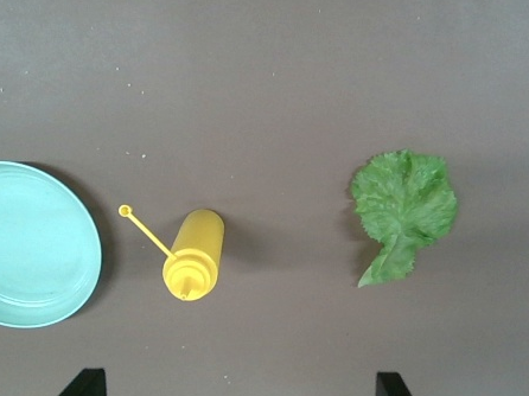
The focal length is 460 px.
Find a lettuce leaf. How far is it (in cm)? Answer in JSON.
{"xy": [406, 202], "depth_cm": 51.4}
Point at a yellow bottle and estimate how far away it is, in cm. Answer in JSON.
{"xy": [192, 266], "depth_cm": 38.8}
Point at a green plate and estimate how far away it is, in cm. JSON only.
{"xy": [10, 240], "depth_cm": 53.1}
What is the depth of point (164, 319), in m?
0.566
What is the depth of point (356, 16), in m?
0.473
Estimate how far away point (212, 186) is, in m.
0.521
